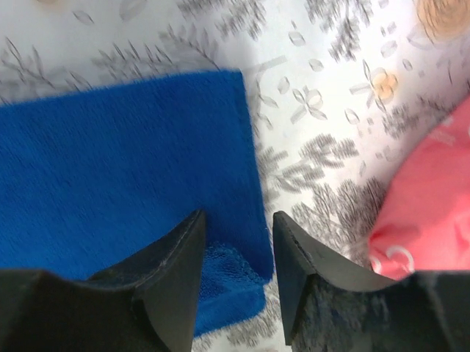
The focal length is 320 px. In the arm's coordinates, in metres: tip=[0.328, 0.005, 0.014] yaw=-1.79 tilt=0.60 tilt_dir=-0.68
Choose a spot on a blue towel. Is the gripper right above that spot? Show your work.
Blue towel: at (69, 175)
Spot straight below the gripper: (234, 211)
Offset right in the picture ≈ -0.068 m
Offset up in the picture ≈ 0.026 m
Picture right, in the arm's axes = (cos(yaw), sin(yaw)) = (cos(-1.79), sin(-1.79)) = (-0.217, -0.976)
Picture up, in the arm's axes = (-sin(yaw), cos(yaw)) = (0.976, -0.217)
Move = offset right × picture right + offset up × picture up = -0.068 × (-0.217, -0.976) + 0.026 × (0.976, -0.217) = (0.040, 0.061) m
New position = tip + move = (0.328, 0.005) + (0.040, 0.061) = (0.368, 0.066) m
Distance to move = √(0.040² + 0.061²) = 0.073 m
Lined up (within 0.02 m)? 0.073 ≥ 0.02, so no
